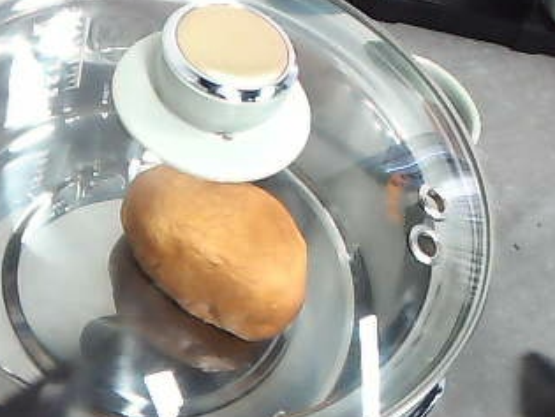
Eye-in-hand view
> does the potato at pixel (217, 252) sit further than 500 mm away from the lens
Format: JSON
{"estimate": false}
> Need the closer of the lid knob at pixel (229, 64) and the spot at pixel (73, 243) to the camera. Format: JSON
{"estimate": "lid knob at pixel (229, 64)"}
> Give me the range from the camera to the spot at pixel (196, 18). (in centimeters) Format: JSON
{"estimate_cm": 26.8}
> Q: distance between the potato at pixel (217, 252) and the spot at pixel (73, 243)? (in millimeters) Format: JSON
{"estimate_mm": 89}
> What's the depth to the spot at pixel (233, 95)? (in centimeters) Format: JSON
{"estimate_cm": 25.4}
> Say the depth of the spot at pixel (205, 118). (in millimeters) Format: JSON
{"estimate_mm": 262}
